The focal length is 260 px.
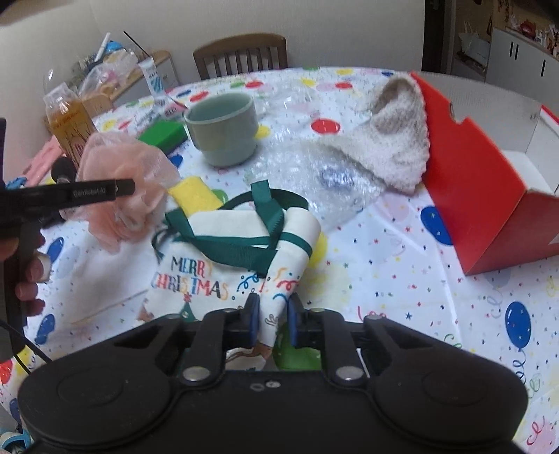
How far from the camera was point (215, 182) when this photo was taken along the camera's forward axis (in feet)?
1.005

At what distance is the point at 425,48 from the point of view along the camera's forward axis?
76.13 inches

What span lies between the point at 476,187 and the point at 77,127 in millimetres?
502

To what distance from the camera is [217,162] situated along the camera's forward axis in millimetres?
312

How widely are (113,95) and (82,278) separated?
2.423 ft

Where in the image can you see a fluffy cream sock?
[391,140]

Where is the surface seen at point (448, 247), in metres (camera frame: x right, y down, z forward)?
(0.167, 0.009, 0.210)

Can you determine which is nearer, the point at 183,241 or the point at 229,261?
the point at 229,261

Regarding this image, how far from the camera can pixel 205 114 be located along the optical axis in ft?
1.024

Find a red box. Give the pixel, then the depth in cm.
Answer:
(482, 196), 15.5 cm

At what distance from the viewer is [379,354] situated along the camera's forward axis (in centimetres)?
6.9

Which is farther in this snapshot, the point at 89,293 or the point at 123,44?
the point at 123,44

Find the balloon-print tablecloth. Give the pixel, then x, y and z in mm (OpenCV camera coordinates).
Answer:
(402,300), at (103, 51, 189)

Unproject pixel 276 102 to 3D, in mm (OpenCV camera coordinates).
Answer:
(5, -245, 425)

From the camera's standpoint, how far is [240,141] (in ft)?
0.953

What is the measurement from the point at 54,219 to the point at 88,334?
257 millimetres

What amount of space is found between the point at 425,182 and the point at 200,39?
48.88 inches

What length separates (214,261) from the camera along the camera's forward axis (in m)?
0.192

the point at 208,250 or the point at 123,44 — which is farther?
the point at 123,44

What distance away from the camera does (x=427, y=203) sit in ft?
0.803
